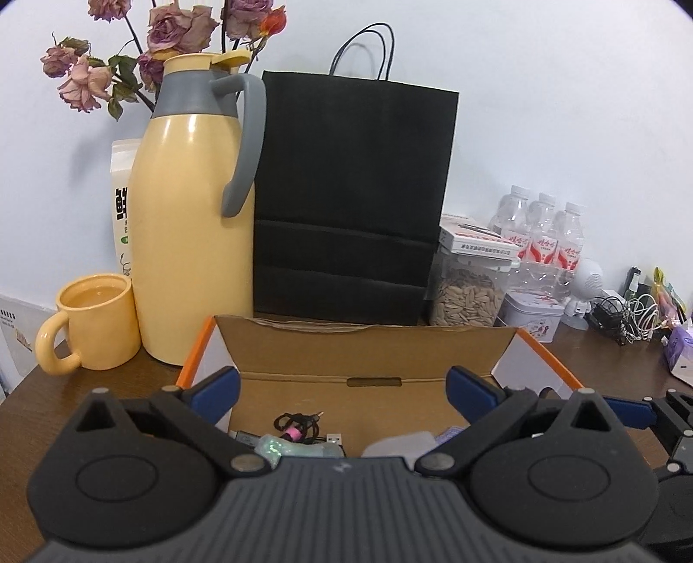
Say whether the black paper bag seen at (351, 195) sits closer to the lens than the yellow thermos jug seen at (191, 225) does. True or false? False
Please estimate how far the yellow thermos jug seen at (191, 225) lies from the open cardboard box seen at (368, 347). About 202 millimeters
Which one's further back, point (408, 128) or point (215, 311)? Point (408, 128)
